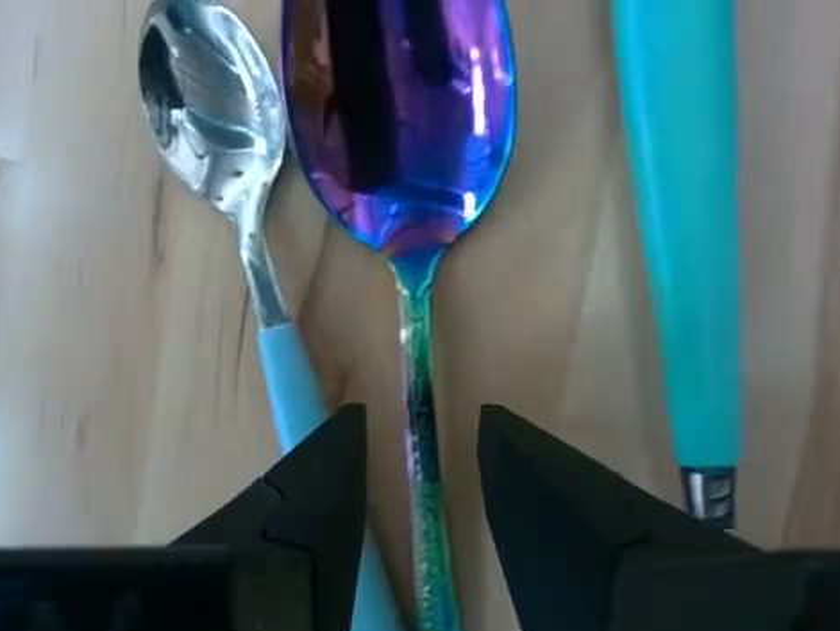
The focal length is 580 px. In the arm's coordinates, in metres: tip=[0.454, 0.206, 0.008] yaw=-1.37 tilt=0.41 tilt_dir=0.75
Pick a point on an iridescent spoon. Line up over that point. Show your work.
Iridescent spoon: pixel (399, 72)
Going straight down, the gripper lands at: (428, 424)
Gap right in the picture ≈ -0.004 m
Gap up in the picture ≈ 0.066 m
Picture right, in the arm's axes = (cos(yaw), sin(yaw)) = (cos(-1.37), sin(-1.37)) = (0.199, -0.980)
Picture up, in the arm's axes = (-sin(yaw), cos(yaw)) = (0.980, 0.199)
Move = gap right * picture right + gap up * picture up = -0.004 * (0.199, -0.980) + 0.066 * (0.980, 0.199) = (0.064, 0.017) m
New position = tip + move = (0.454, 0.206) + (0.064, 0.017) = (0.518, 0.223) m
Distance to move = sqrt(0.064^2 + 0.017^2) = 0.066 m
Lined up to begin with (within 0.02 m)? 0.066 >= 0.02, so no
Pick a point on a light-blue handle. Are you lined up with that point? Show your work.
Light-blue handle: pixel (674, 34)
Going straight down, the gripper lands at: (428, 424)
Gap right in the picture ≈ 0.043 m
Gap up in the picture ≈ 0.068 m
Picture right, in the arm's axes = (cos(yaw), sin(yaw)) = (cos(-1.37), sin(-1.37)) = (0.199, -0.980)
Picture up, in the arm's axes = (-sin(yaw), cos(yaw)) = (0.980, 0.199)
Move = gap right * picture right + gap up * picture up = 0.043 * (0.199, -0.980) + 0.068 * (0.980, 0.199) = (0.075, -0.029) m
New position = tip + move = (0.454, 0.206) + (0.075, -0.029) = (0.529, 0.177) m
Distance to move = sqrt(0.075^2 + (-0.029)^2) = 0.080 m
Lined up (within 0.02 m)? 0.080 >= 0.02, so no
